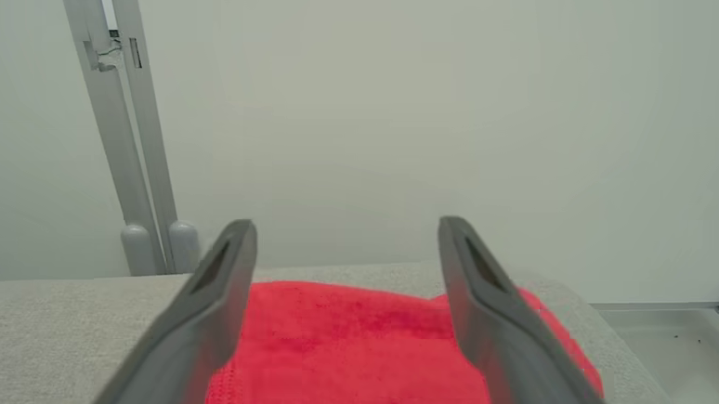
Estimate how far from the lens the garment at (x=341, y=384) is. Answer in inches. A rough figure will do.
approx. 9 in
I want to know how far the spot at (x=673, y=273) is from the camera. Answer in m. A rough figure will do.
approx. 0.81 m
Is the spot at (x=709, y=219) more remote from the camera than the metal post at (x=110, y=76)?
yep
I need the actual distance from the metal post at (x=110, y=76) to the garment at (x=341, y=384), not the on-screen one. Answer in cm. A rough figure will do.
approx. 49 cm
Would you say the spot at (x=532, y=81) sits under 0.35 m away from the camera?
nope
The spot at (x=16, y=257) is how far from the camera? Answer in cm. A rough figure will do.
approx. 65 cm
